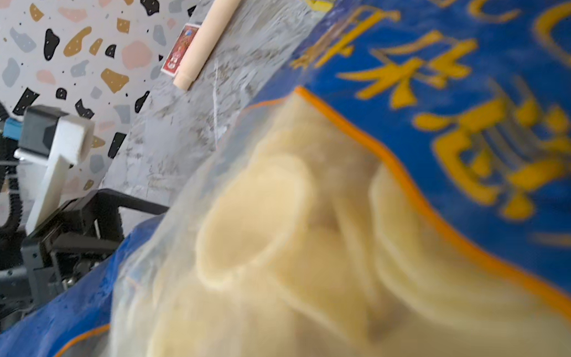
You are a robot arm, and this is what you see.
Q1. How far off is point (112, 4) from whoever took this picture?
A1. Roughly 62.5 cm.

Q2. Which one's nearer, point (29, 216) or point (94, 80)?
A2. Going with point (29, 216).

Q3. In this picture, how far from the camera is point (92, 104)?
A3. 66.1 cm or so.

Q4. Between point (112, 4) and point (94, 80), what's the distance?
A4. I get 13.6 cm.

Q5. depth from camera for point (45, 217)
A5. I'd say 24.4 cm.

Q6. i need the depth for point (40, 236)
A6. About 22.9 cm.

